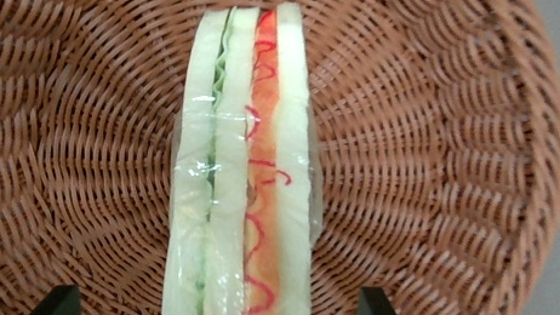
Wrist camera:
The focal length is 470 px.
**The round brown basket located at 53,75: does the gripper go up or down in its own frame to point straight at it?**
up

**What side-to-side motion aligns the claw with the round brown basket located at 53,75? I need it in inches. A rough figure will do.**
left: 4

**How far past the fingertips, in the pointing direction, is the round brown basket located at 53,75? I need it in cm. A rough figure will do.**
10

